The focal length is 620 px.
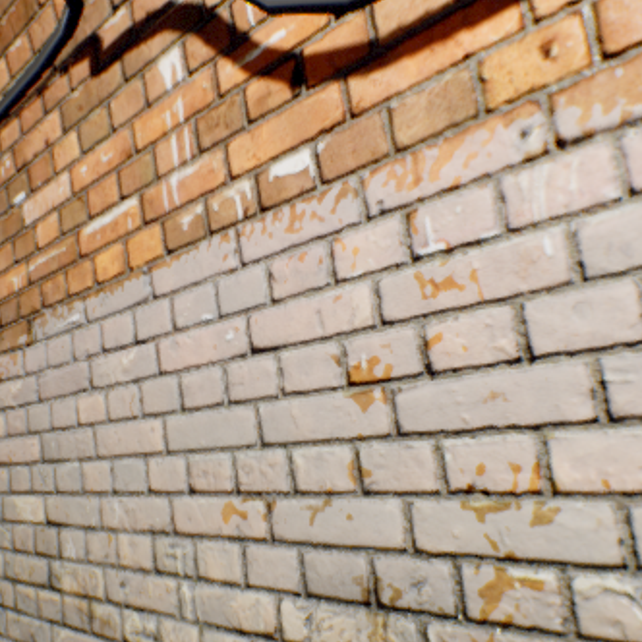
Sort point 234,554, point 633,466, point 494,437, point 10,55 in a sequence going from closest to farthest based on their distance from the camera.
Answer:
point 633,466 < point 494,437 < point 234,554 < point 10,55

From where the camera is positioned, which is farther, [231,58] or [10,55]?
[10,55]

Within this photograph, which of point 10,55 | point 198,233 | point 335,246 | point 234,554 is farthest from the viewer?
point 10,55

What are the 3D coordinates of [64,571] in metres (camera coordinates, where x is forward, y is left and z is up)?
(1.68, 0.74, -0.72)

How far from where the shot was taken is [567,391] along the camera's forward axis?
88 centimetres

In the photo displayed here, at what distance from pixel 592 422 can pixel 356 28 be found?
0.75 meters

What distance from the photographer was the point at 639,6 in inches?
33.5

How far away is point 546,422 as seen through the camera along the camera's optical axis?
896 mm

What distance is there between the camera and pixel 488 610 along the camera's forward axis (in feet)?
3.05

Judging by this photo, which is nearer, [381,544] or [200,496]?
[381,544]

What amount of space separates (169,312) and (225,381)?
0.25 metres

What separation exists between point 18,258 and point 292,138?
1182 millimetres

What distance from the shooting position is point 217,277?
132 cm

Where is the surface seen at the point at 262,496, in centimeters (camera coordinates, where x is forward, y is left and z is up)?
(122, 12, -35)

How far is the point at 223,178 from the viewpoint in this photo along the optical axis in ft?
4.32

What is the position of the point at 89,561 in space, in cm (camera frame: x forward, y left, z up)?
(160, 63, -66)

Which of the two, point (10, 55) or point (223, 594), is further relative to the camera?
point (10, 55)

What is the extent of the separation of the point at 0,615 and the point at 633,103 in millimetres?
2207

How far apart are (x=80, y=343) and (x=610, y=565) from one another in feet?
4.47

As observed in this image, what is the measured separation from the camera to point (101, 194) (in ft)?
5.28

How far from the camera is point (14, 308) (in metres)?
1.93

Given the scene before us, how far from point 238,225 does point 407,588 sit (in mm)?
756

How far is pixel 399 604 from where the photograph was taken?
3.34 ft
